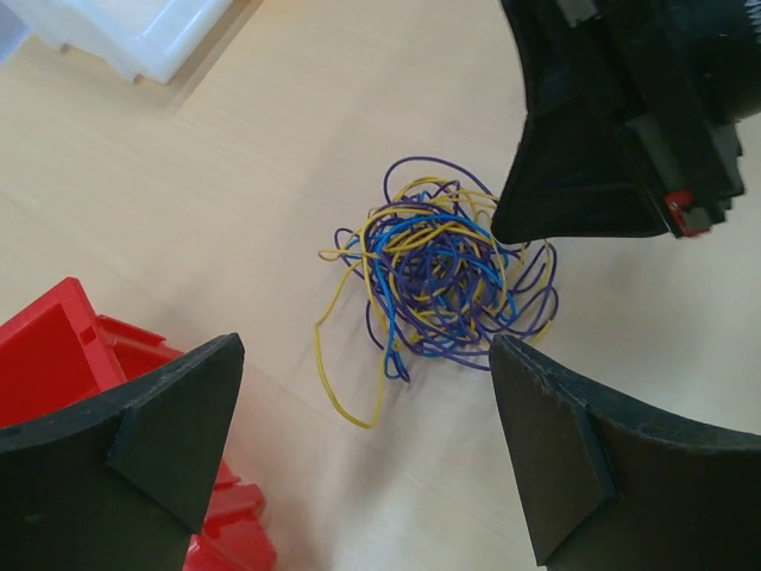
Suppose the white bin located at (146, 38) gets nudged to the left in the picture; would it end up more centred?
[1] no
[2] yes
[1] no

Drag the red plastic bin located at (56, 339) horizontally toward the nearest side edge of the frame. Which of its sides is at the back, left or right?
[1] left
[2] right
[2] right

